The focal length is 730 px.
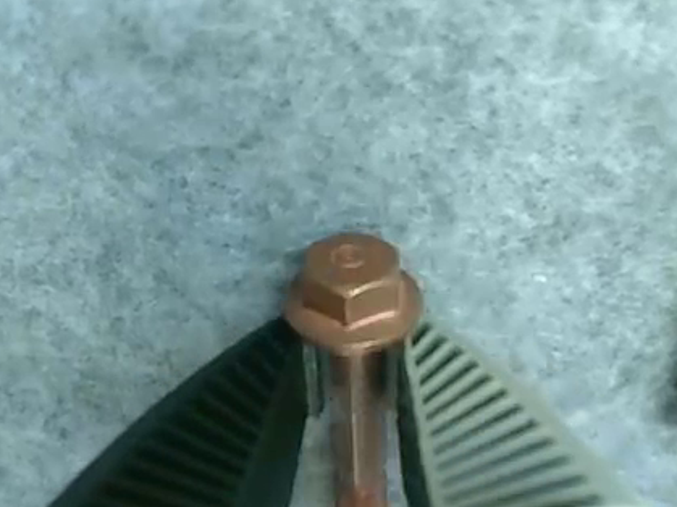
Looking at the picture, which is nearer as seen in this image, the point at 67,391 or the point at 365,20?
the point at 365,20

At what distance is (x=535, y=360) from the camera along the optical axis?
12.6 centimetres

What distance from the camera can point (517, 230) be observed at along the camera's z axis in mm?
114

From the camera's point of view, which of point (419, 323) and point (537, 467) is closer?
point (537, 467)

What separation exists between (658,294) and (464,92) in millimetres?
47

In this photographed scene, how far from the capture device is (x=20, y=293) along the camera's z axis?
127 mm

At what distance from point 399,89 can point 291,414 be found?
0.052 meters

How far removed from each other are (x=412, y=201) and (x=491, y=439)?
38 mm

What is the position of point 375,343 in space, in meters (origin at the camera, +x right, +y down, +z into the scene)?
(0.005, 0.013, 0.107)

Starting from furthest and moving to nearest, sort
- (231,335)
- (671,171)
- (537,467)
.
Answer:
(231,335) > (671,171) > (537,467)

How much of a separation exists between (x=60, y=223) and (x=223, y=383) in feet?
0.127

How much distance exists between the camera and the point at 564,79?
0.102 metres

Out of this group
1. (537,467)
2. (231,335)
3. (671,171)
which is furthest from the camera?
(231,335)

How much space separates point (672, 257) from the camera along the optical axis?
0.375ft

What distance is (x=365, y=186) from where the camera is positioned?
4.42 inches

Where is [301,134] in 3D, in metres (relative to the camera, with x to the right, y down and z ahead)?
(-0.006, -0.018, 0.109)

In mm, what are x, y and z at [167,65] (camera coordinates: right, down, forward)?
(-25, -27, 106)

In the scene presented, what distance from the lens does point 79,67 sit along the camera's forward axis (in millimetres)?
107

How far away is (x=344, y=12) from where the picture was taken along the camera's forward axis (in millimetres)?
100

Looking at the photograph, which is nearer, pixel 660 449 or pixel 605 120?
pixel 605 120

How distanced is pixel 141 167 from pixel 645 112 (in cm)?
7.6

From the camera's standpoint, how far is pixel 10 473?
0.148 metres

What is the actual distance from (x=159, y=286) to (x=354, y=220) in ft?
0.117
